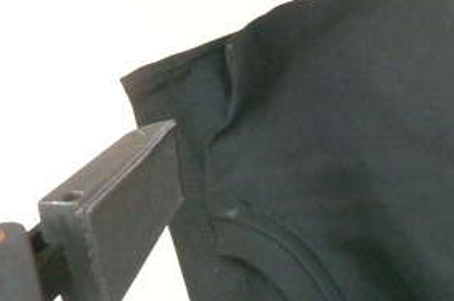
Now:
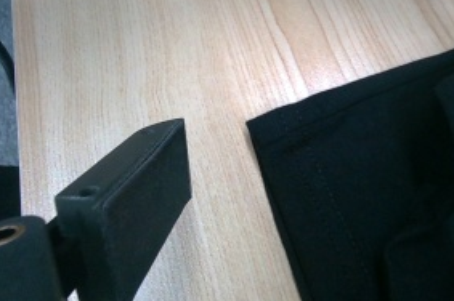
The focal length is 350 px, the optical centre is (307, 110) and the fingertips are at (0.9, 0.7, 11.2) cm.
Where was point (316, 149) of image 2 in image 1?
[167, 90]
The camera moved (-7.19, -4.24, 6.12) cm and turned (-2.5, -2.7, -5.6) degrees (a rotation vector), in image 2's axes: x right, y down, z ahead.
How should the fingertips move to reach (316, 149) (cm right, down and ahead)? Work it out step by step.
Match in image 1: (167, 90)
Lens distortion: small
Corrected for the turn = (167, 90) rotated by (2.5, 2.7, 5.6) degrees = (189, 63)
Parallax in x = 189 - 316 = -127 px
Pixels from centre = 189 - 307 = -118 px
Depth = (focal length × move right - pixels from centre × move ahead) / parallax = (350 × (-7.19) - (-118) × 6.12) / (-127) = (-2516.5 - (-722.16)) / (-127) = -1794.34 / (-127) = 14.1 cm
Right of the camera = (x - centre x) × depth / focal length = (316 - 307) × 14.1 / 350 = 0.4 cm
Down from the camera = (y - centre y) × depth / focal length = (149 - 110) × 14.1 / 350 = 1.6 cm
Offset = (right, down, depth) - fingertips = (0.4, 1.6, 14.1) - (0.9, 0.7, 11.2) = (-0.5, 0.9, 2.9) cm
Between the fingers? no
